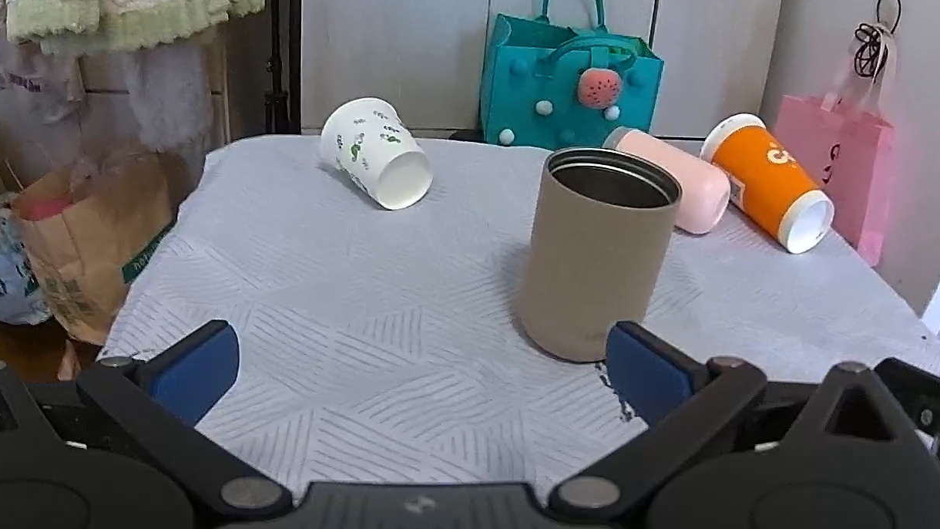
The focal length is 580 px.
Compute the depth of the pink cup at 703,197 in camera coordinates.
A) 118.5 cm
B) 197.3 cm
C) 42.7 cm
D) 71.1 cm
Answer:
C)
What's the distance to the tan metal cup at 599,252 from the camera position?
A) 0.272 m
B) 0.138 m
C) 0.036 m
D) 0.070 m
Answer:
A)
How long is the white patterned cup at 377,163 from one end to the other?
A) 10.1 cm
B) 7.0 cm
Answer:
A)
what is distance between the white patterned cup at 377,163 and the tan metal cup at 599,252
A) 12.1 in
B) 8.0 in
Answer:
B)
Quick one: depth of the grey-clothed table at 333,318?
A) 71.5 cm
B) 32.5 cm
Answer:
B)
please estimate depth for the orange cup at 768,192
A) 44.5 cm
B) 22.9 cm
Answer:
A)
